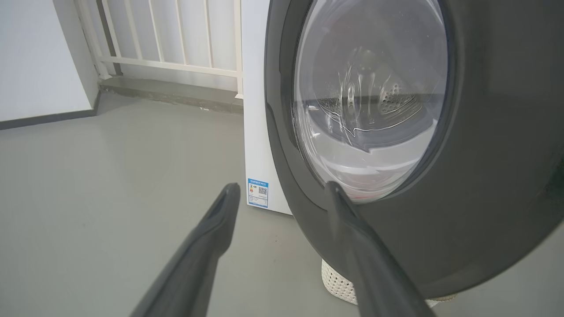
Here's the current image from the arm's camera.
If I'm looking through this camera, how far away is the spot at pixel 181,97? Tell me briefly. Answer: Around 133.0 centimetres.
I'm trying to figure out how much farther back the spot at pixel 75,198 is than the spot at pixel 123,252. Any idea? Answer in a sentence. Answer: It's 13.6 centimetres deeper.
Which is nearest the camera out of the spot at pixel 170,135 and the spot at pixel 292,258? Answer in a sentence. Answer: The spot at pixel 292,258 is closer.
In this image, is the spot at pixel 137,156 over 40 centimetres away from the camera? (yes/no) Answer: yes
